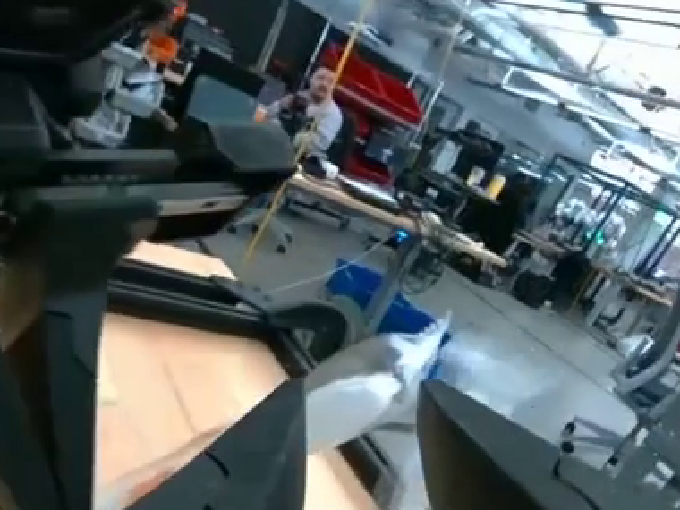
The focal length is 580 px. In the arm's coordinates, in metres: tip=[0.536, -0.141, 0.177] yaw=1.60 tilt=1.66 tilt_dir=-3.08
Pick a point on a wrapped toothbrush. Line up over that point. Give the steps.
Wrapped toothbrush: at (378, 382)
Going straight down, the gripper lands: below the picture
Gap right in the picture ≈ 0.010 m
Gap up in the picture ≈ 0.028 m
Picture right, in the arm's axes = (cos(yaw), sin(yaw)) = (cos(1.60), sin(1.60)) = (-0.029, 1.000)
Picture up, in the arm's axes = (-sin(yaw), cos(yaw)) = (-1.000, -0.029)
Move = gap right × picture right + gap up × picture up = 0.010 × (-0.029, 1.000) + 0.028 × (-1.000, -0.029) = (-0.028, 0.009) m
Goal = tip + move = (0.536, -0.141) + (-0.028, 0.009) = (0.508, -0.132) m
Length of the move = √((-0.028)² + 0.009²) = 0.029 m
Lined up to begin with (within 0.02 m)? 0.029 ≥ 0.02, so no
